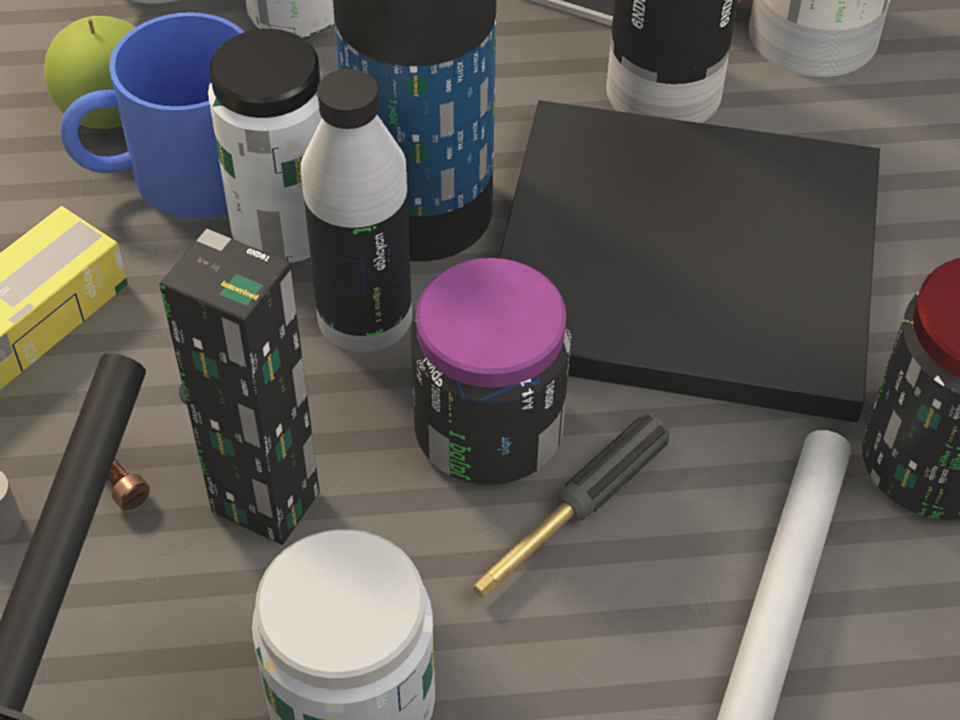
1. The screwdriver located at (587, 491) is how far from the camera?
0.85 meters, roughly.
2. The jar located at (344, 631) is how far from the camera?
0.70 meters, roughly.
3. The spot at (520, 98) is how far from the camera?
1.06 meters, roughly.
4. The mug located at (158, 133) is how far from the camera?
0.94 meters, roughly.
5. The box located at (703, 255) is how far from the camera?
0.95 meters, roughly.
